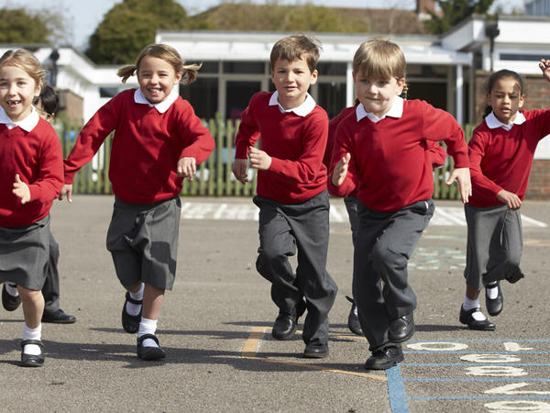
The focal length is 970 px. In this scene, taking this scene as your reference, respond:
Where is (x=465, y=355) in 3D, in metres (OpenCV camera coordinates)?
(1.15, 0.90, 5.91)

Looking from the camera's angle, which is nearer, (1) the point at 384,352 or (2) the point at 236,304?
(1) the point at 384,352

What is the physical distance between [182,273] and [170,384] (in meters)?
4.74

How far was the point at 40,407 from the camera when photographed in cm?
467

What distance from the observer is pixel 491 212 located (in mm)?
7000

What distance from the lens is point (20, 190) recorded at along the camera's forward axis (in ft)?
17.3

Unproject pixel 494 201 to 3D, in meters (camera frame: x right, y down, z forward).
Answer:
(1.56, -0.04, 6.95)

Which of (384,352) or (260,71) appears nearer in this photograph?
(384,352)

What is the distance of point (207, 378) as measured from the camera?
5.33 metres

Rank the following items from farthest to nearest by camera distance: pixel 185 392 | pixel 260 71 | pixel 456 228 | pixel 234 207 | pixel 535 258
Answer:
pixel 260 71
pixel 234 207
pixel 456 228
pixel 535 258
pixel 185 392

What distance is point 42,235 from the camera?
5760mm

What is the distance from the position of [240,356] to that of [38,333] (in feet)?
4.02

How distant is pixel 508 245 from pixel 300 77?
217cm

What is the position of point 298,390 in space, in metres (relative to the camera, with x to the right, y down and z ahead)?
(0.12, 0.95, 5.04)

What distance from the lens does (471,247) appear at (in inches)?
278

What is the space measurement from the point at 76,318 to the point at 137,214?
5.47 feet

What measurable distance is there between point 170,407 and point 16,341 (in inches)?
81.9

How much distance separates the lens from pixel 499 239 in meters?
7.05

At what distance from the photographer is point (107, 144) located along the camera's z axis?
21643 millimetres

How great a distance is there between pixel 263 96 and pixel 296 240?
92 cm

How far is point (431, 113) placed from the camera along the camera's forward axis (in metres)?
5.56

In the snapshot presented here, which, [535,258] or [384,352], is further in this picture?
[535,258]

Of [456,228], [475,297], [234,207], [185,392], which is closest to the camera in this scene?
[185,392]
